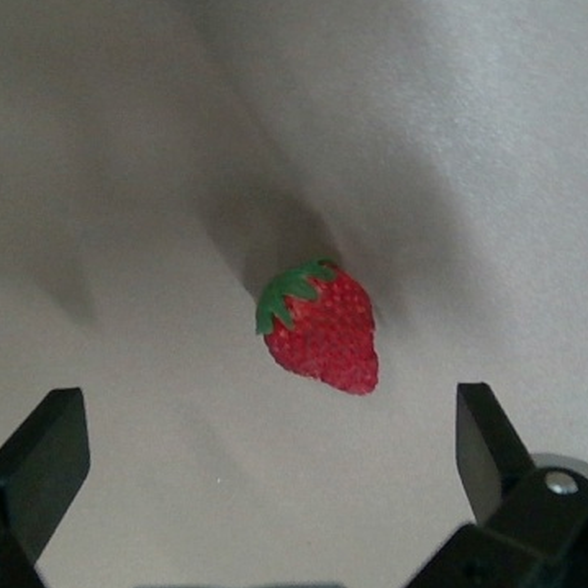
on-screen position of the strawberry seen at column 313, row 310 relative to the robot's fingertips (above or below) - above
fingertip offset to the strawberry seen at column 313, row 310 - 0.4 inches right / 1.2 inches up / 0.1 inches forward
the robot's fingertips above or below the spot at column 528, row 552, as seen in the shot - above
